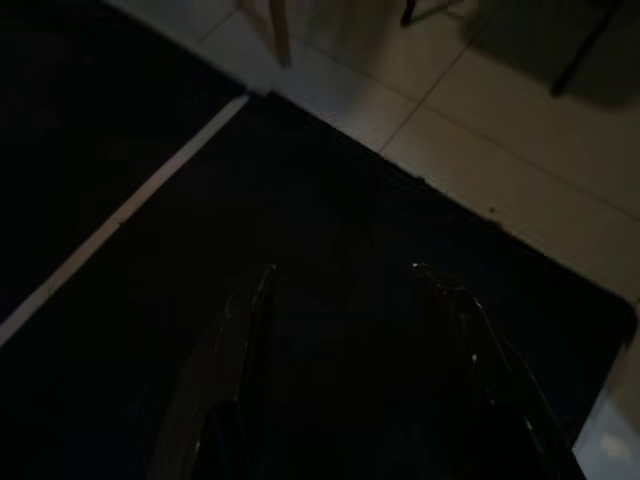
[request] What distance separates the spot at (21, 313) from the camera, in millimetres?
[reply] About 750 mm.
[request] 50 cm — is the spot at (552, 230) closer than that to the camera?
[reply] No.
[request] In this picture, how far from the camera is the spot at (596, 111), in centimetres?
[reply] About 90.7 cm.
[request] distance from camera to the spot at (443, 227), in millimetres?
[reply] About 811 mm.
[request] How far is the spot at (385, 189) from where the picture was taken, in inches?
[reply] About 33.2 in.
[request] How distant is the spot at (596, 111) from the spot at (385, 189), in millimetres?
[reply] About 527 mm.
